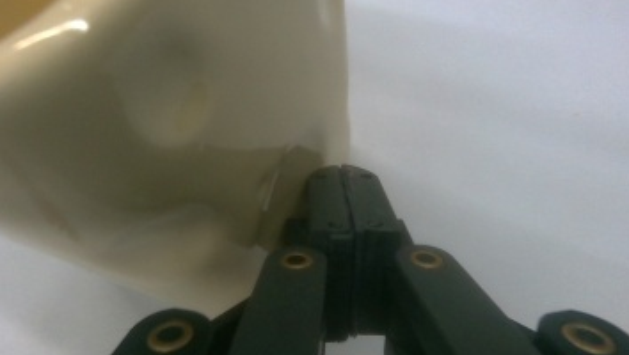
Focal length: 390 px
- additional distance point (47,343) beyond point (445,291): 6.9 centimeters
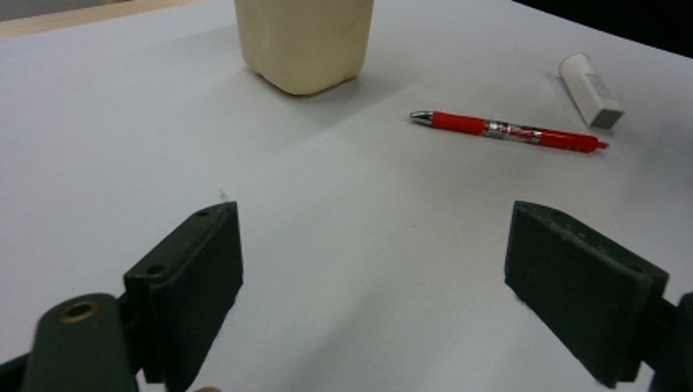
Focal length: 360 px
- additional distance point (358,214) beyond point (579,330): 13.4 centimeters
